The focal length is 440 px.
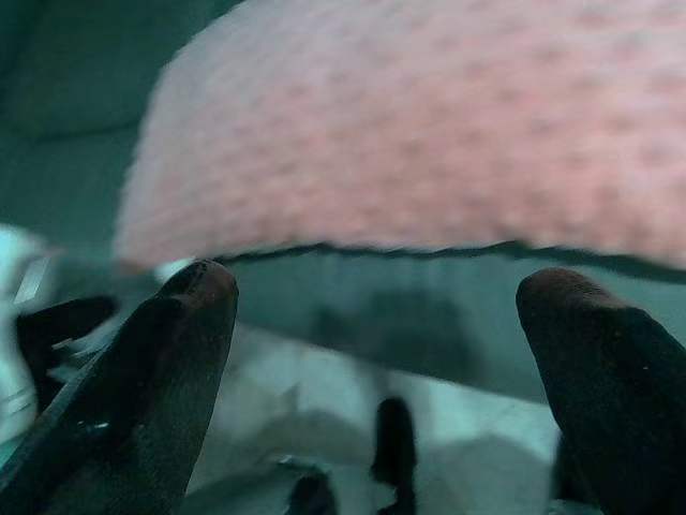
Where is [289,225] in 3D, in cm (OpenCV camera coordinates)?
(-2.8, -1.4, 22.0)

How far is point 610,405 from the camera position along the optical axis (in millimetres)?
68

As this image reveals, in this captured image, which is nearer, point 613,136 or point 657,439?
point 657,439

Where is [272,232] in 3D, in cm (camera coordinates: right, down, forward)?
(-3.8, -1.1, 22.7)

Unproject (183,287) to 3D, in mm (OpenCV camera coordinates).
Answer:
(-31, 6, 83)

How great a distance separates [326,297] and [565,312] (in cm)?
22.4

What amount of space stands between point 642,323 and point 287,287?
0.26 metres

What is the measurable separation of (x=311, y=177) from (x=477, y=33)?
92mm

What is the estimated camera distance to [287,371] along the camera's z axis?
0.88 m

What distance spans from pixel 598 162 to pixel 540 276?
0.07 meters

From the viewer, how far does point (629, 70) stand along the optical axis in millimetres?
137

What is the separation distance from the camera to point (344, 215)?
20.2 centimetres

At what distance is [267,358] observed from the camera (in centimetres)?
91.1

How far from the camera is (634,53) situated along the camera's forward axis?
0.14 m

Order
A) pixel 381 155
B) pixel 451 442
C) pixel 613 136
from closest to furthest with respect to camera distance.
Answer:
pixel 613 136, pixel 381 155, pixel 451 442

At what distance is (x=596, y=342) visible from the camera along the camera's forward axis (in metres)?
0.07

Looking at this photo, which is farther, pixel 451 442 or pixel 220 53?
pixel 451 442

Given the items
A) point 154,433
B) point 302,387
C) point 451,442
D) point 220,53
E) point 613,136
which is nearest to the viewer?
point 154,433

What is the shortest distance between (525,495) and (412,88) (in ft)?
2.07

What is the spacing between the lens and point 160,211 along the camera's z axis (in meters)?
0.28

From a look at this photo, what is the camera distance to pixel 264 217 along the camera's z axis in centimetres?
22.6

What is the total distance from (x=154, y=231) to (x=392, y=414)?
1.807 feet

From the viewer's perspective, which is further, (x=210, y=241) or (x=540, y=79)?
(x=210, y=241)
